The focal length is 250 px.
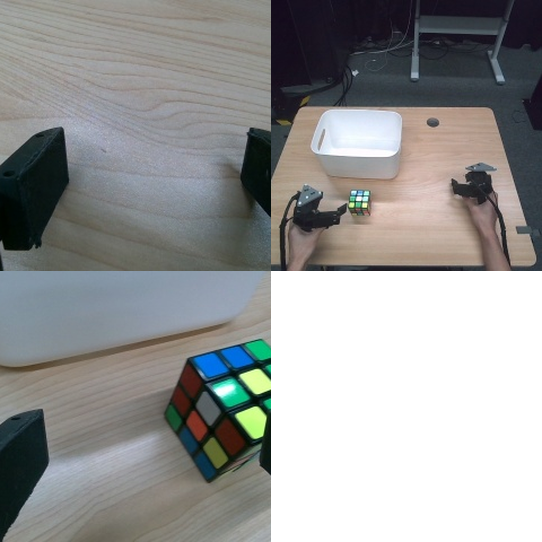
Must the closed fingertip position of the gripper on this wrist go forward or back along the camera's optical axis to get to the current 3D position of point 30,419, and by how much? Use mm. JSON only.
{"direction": "back", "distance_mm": 33}

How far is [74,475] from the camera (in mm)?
146

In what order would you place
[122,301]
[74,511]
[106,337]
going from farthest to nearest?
[106,337] > [122,301] > [74,511]

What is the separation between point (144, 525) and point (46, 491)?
0.058 metres

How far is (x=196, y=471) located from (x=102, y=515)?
64 mm

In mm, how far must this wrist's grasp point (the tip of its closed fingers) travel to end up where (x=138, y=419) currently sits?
61

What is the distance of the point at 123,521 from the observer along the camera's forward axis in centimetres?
13.6

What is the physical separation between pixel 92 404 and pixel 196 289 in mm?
116

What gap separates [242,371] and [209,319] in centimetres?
10.9

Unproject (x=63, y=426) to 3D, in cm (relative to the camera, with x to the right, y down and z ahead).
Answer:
(-4.8, 1.3, 16.4)

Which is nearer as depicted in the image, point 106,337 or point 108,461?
point 108,461

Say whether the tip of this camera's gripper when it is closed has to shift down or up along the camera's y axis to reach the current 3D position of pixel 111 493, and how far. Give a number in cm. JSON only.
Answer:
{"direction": "down", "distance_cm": 4.4}

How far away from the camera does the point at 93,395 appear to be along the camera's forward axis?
0.181m

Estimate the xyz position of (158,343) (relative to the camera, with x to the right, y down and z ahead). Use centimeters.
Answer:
(2.1, -5.7, 22.2)

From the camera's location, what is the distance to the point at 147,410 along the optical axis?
0.179 m

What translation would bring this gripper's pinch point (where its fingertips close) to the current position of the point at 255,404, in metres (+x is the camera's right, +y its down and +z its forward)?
(0.052, -0.008, 0.007)

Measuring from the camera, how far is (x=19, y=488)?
7.3 cm

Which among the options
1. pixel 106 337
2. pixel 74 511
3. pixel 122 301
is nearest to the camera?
pixel 74 511

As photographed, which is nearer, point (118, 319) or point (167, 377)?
point (118, 319)

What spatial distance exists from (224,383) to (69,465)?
0.332 feet

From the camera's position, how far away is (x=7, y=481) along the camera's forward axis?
67 millimetres

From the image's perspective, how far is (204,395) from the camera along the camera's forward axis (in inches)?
5.04

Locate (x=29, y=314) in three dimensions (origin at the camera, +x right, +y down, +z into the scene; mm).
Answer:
(-64, -56, 147)

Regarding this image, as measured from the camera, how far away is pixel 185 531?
0.137 meters

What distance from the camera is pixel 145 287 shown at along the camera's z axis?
16.3 centimetres

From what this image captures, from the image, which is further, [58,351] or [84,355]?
[84,355]

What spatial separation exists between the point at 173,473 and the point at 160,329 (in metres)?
0.117
